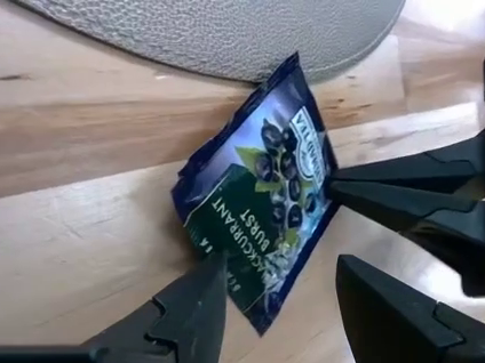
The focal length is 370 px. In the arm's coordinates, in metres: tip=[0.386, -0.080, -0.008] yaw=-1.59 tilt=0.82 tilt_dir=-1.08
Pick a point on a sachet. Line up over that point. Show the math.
Sachet: pixel (259, 217)
Going straight down, the gripper lands at: (250, 267)
Gap right in the image ≈ 0.002 m
Gap up in the image ≈ 0.016 m
Image right, in the arm's axes = (cos(yaw), sin(yaw)) = (cos(-1.59), sin(-1.59)) = (-0.019, -1.000)
Image up, in the arm's axes = (-sin(yaw), cos(yaw)) = (1.000, -0.019)
Move = gap right × image right + gap up × image up = 0.002 × (-0.019, -1.000) + 0.016 × (1.000, -0.019) = (0.016, -0.002) m
Goal = tip + move = (0.386, -0.080) + (0.016, -0.002) = (0.402, -0.082) m
Length of the move = √(0.016² + (-0.002)²) = 0.016 m
Lined up to begin with (within 0.02 m)? 0.016 < 0.02, so yes
